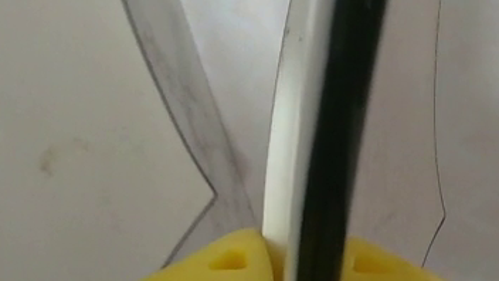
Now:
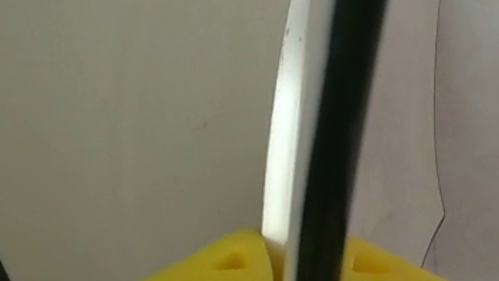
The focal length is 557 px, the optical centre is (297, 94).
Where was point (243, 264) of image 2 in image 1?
on the gripper
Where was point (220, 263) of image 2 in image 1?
on the gripper
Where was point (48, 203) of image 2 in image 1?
out of view
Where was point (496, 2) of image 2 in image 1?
[261, 18]
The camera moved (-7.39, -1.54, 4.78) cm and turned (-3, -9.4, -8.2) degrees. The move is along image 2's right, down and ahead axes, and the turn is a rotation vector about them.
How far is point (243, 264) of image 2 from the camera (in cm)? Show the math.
Match in image 1: it moves with the camera, so can't triangulate
Estimated depth ~ 8.2 cm
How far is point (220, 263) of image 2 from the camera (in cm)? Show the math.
Match in image 1: it moves with the camera, so can't triangulate
Estimated depth ~ 8.2 cm
